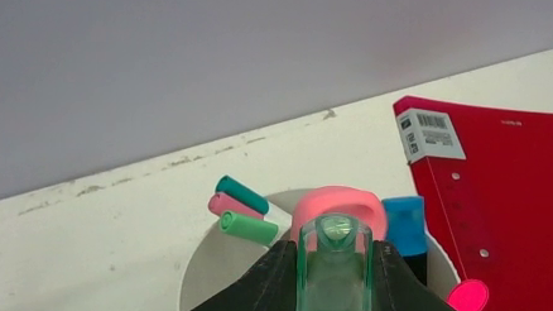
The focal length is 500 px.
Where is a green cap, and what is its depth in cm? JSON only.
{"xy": [235, 224], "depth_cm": 24.6}
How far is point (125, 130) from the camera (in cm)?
39.0
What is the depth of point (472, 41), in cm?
56.4
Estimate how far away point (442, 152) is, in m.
0.472
